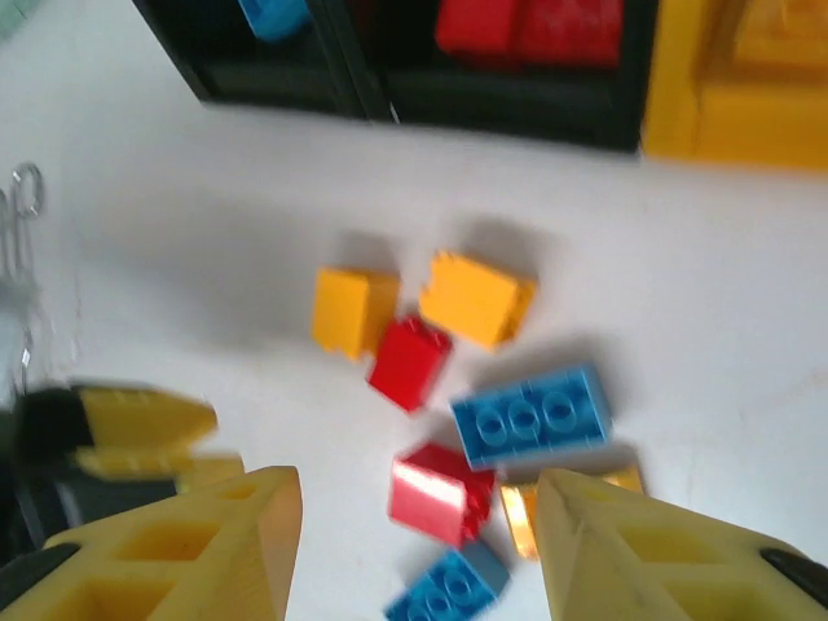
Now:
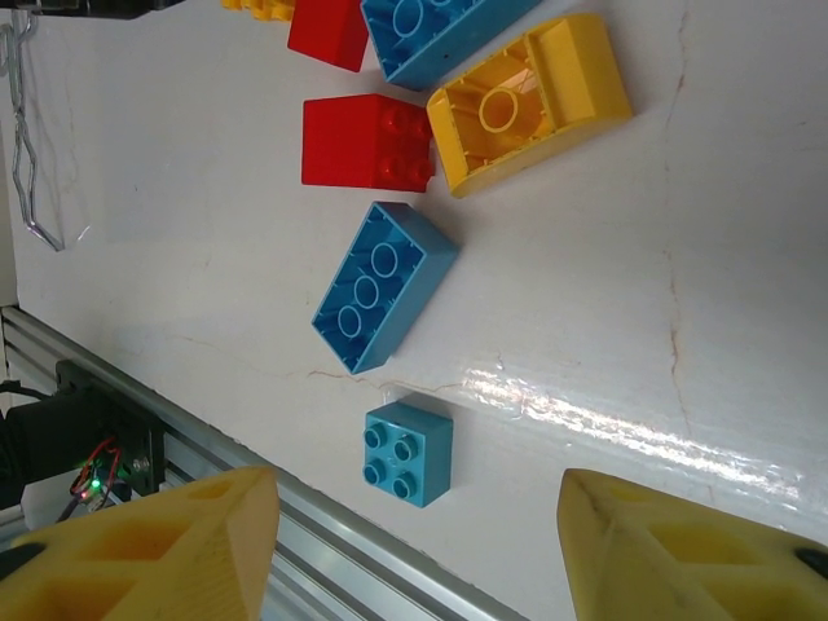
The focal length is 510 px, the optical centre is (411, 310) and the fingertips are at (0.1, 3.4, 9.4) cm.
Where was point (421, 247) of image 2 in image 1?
[492, 592]
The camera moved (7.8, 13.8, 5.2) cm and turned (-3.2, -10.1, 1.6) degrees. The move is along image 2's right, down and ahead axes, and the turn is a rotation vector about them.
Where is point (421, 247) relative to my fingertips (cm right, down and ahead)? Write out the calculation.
Same point in image 1: (492, 592)
Lens distortion: small
Corrected for the turn = (492, 592) rotated by (3.2, 10.1, -1.6) degrees = (592, 564)
Shift in y = 564 - 247 = 317 px
Pixels from centre = 564 - 310 = 254 px
Depth = (focal length * move down - pixels from centre * move ahead) / shift = (510 * 13.8 - 254 * 5.2) / 317 = (7038 - 1320.8) / 317 = 5717.2 / 317 = 18.0 cm
Right of the camera = (x - centre x) * depth / focal length = (421 - 411) * 18.0 / 510 = 0.4 cm
Down from the camera = (y - centre y) * depth / focal length = (247 - 310) * 18.0 / 510 = -2.2 cm
From the fingertips = (right, down, depth) - fingertips = (0.4, -2.2, 18.0) - (0.1, 3.4, 9.4) = (0.3, -5.6, 8.6) cm
Between the fingers? no
